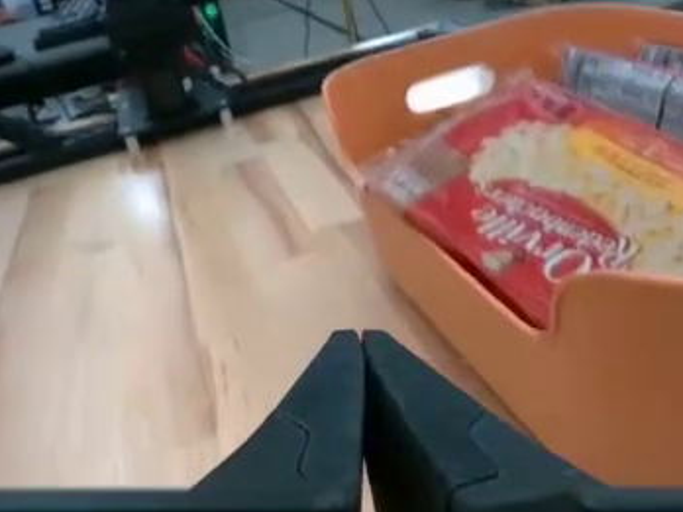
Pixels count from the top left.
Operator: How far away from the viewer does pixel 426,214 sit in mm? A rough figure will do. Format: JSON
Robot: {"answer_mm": 287}
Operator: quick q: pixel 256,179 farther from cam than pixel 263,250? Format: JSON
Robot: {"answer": true}
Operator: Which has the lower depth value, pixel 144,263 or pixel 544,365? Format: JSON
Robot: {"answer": "pixel 544,365"}
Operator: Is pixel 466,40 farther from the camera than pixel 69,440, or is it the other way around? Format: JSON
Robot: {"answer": "pixel 466,40"}
